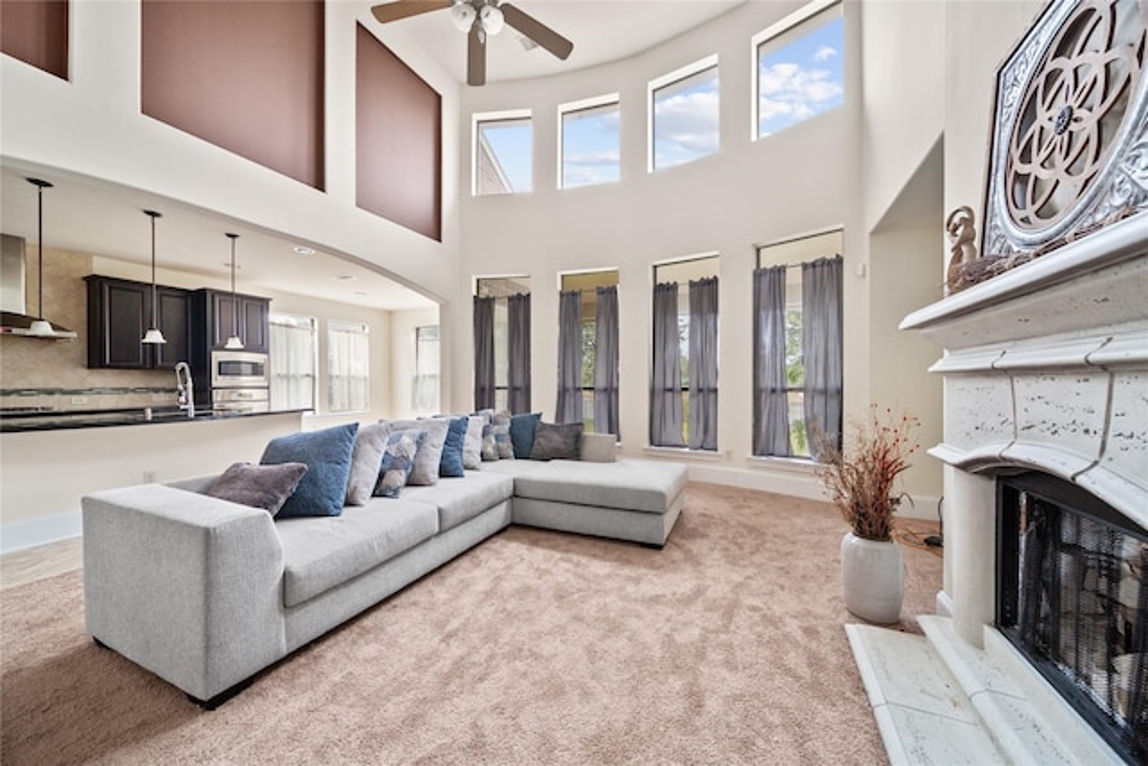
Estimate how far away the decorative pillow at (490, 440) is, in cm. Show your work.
Edges: (488, 424), (490, 461)
Actual size ≈ 31.6 cm
Apparent size = √((490 - 488)² + (461 - 424)²) = 37 px
Focal length ≈ 450 px
Distance from the camera = focal length · actual size / apparent size = 450 · 31.6 / 37 = 384.3 cm
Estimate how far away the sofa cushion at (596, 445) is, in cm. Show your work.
Edges: (579, 449), (618, 449)
Actual size ≈ 33.0 cm
Apparent size = 618 - 579 = 39 px
Distance from the camera = focal length · actual size / apparent size = 450 · 33.0 / 39 = 380.8 cm
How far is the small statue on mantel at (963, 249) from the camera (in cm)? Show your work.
Edges: (953, 209), (954, 290)
Actual size ≈ 31.2 cm
Apparent size = √((954 - 953)² + (290 - 209)²) = 81 px
Distance from the camera = focal length · actual size / apparent size = 450 · 31.2 / 81 = 173.3 cm
